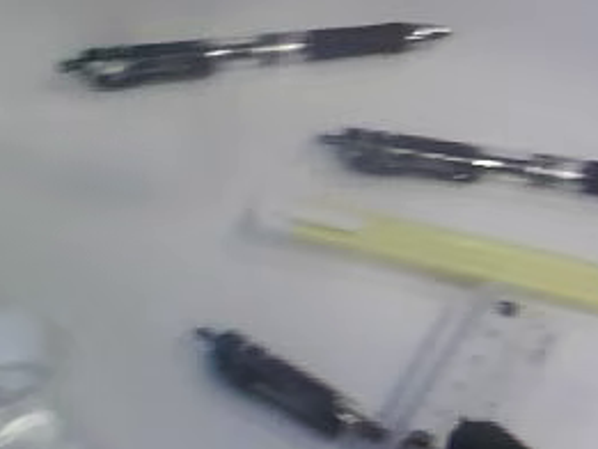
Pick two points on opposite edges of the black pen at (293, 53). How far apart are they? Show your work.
True size ~ 13.9 cm
Endpoints: (63, 72), (428, 42)
Size in the image = sqrt((428 - 63)**2 + (72 - 42)**2) = 366 px
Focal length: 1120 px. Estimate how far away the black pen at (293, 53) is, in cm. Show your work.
Depth = focal length * true size / size in the image = 1120 * 13.9 / 366 = 42.5 cm
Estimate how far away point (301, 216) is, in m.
0.387
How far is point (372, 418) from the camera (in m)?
0.364
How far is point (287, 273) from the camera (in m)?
0.390
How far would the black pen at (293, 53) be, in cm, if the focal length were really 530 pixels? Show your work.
Depth = focal length * true size / size in the image = 530 * 13.9 / 366 = 20.1 cm
